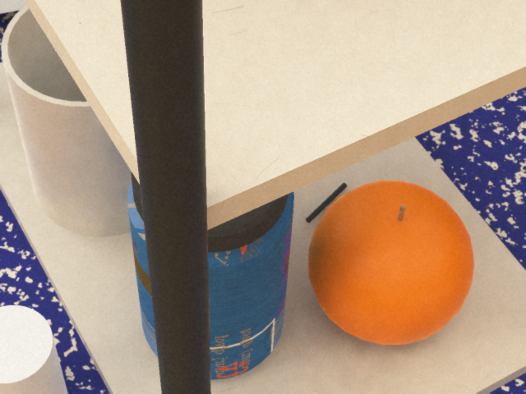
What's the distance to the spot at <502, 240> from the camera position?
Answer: ~24.3 inches
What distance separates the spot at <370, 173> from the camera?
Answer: ~24.7 inches
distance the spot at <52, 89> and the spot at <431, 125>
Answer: ~12.8 inches
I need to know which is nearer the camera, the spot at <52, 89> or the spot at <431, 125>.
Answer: the spot at <431, 125>
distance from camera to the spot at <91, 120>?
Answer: ~20.4 inches
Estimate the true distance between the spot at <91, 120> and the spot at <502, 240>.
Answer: ~9.6 inches
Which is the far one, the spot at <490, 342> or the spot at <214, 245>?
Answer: the spot at <490, 342>
